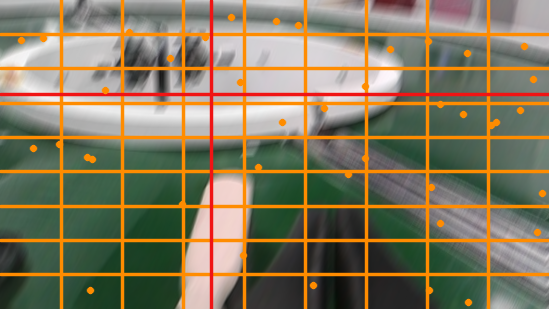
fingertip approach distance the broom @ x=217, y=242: 7.6 in.
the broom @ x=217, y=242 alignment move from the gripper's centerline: 2.8 in to the left, then 5.3 in down.
